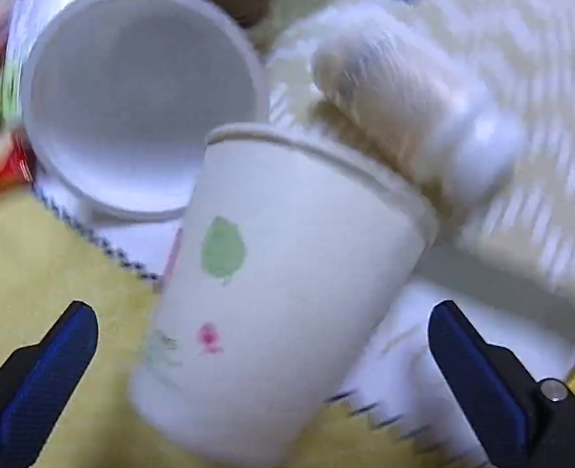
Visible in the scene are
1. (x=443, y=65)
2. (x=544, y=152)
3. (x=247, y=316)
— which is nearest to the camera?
(x=247, y=316)

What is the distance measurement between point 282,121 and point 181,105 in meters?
0.056

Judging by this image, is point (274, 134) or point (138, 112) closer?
point (274, 134)

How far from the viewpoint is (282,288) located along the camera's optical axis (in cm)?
8.1

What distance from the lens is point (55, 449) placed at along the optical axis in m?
0.128

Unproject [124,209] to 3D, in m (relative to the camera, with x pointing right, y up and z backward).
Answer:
(-0.064, 0.009, -0.147)

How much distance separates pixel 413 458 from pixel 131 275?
0.123m

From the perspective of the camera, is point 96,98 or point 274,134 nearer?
point 274,134

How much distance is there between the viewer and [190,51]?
0.099m

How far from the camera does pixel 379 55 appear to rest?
115 millimetres

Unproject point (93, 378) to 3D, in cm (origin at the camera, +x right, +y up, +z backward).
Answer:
(-7.5, -5.9, -13.6)

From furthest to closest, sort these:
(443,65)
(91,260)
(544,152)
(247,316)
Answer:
(91,260) → (544,152) → (443,65) → (247,316)

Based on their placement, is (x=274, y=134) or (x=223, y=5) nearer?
(x=274, y=134)

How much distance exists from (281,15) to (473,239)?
0.129 metres

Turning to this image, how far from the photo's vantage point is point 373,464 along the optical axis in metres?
0.113

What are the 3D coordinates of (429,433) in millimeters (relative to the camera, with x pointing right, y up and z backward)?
(47, -65, -113)

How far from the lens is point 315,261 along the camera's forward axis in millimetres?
80

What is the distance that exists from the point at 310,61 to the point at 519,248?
0.385 feet

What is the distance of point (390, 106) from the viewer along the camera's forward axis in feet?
0.388

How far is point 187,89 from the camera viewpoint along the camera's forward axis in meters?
0.108

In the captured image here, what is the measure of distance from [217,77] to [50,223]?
4.64 inches

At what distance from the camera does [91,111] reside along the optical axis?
111 millimetres

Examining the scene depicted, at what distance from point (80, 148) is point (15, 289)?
0.292 feet
